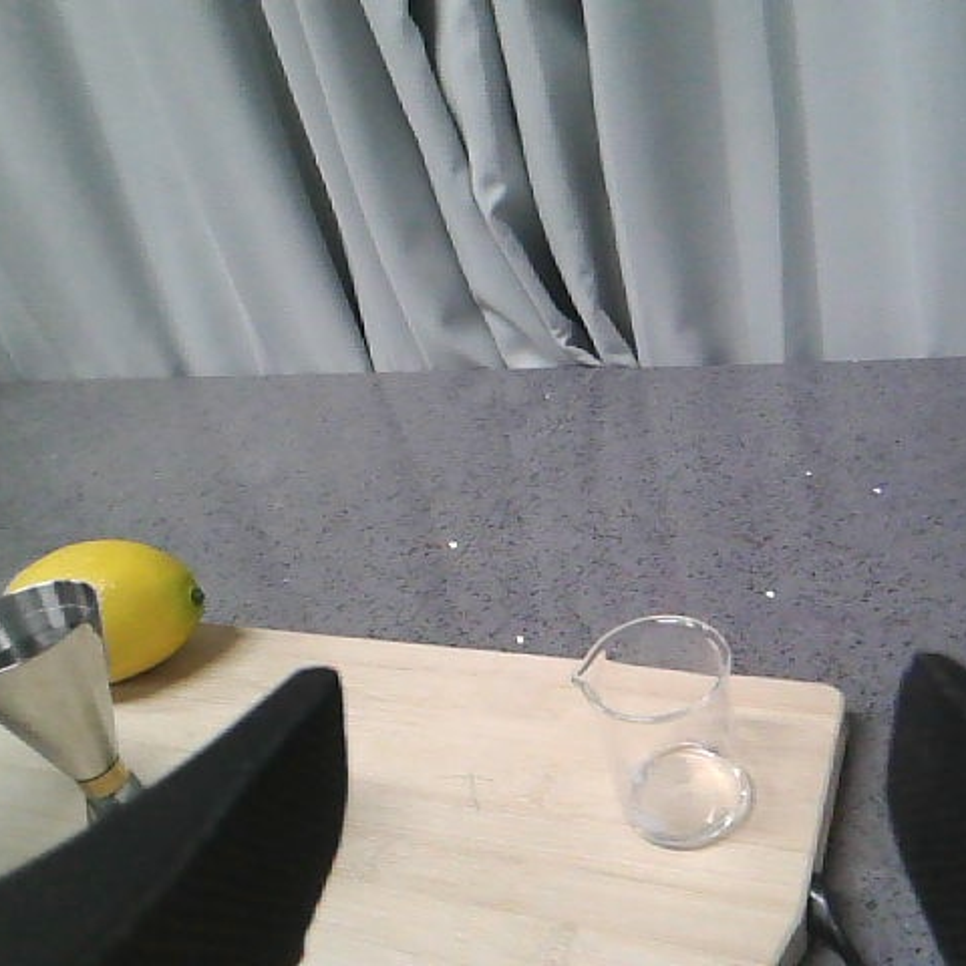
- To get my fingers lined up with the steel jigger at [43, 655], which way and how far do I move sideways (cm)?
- Maybe 17.5cm left.
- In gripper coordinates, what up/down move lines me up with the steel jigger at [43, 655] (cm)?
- It's 8.8cm down.
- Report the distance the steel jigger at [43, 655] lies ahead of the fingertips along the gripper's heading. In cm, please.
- Approximately 16.4cm.
